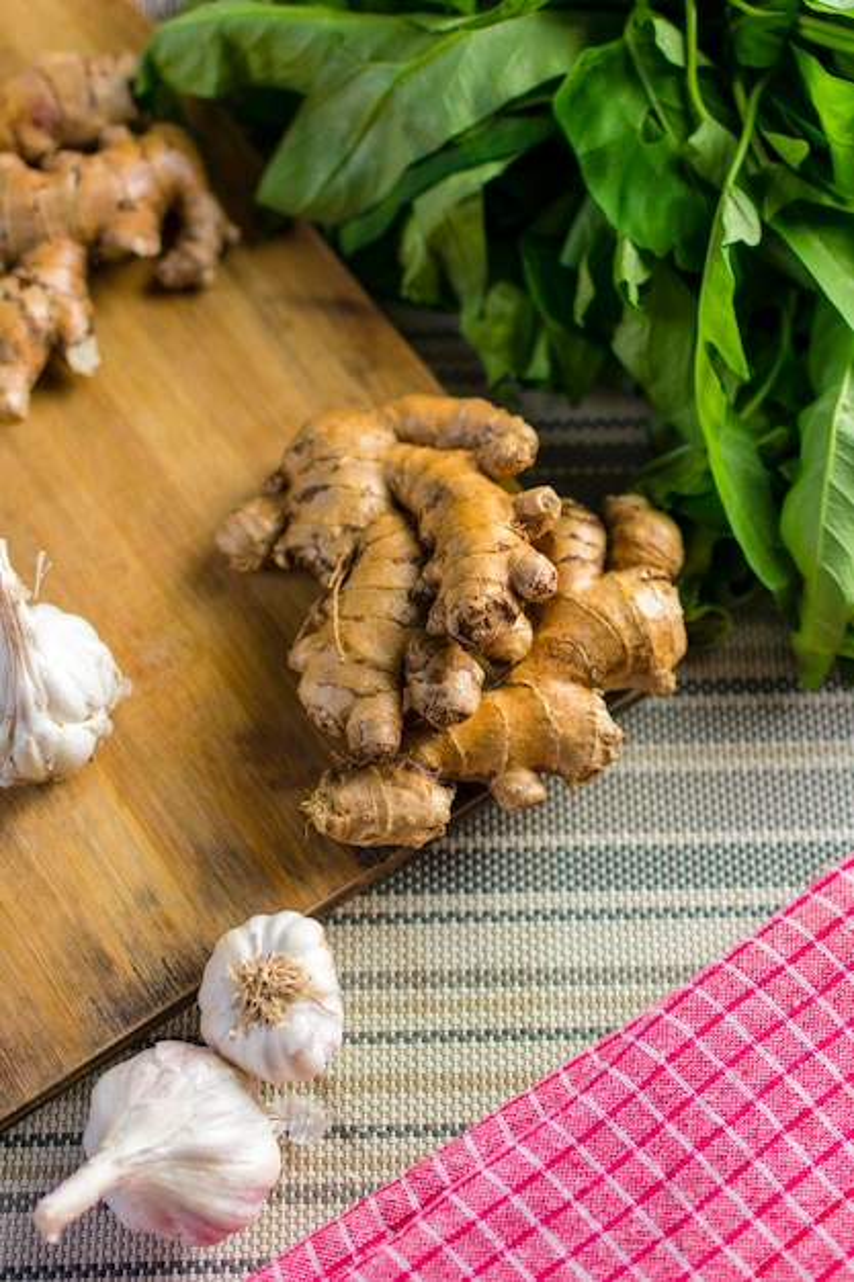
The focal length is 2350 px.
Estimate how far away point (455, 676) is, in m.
0.661
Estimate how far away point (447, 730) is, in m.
0.680
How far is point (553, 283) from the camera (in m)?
0.757
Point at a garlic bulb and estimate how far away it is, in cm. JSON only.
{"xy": [171, 1149], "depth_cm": 63.3}
